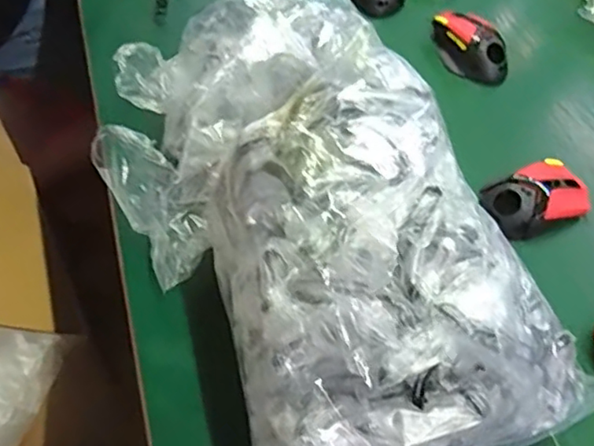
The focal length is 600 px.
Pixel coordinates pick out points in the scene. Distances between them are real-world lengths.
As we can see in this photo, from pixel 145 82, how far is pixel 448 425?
454mm

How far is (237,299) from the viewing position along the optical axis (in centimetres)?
43.5

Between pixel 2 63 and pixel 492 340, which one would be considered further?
pixel 2 63

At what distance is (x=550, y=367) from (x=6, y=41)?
95.8 centimetres

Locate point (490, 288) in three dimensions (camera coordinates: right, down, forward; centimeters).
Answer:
(13.1, 4.4, 40.2)

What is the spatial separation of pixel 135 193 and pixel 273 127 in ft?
0.62

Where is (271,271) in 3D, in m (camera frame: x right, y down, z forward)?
(-0.017, 0.033, 0.406)

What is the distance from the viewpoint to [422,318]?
0.39 metres

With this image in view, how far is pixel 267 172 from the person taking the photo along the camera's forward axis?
43.4 centimetres

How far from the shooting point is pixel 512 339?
1.286ft

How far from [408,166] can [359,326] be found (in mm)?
125

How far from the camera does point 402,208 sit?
40.3cm

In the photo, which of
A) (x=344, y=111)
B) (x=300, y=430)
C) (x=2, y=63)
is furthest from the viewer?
(x=2, y=63)

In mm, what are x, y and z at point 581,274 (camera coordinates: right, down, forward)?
(271, 50, 563)

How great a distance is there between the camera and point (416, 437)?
0.37m

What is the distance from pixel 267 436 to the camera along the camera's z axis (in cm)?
40.0

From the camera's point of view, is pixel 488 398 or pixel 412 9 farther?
pixel 412 9

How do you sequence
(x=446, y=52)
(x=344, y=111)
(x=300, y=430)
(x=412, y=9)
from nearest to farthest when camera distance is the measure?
1. (x=300, y=430)
2. (x=344, y=111)
3. (x=446, y=52)
4. (x=412, y=9)

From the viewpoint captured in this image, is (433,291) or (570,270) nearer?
(433,291)

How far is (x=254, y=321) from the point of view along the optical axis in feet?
1.34

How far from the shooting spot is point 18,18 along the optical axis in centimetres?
100.5

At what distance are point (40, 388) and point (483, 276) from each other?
61.1 centimetres

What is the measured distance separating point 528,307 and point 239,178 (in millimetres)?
230
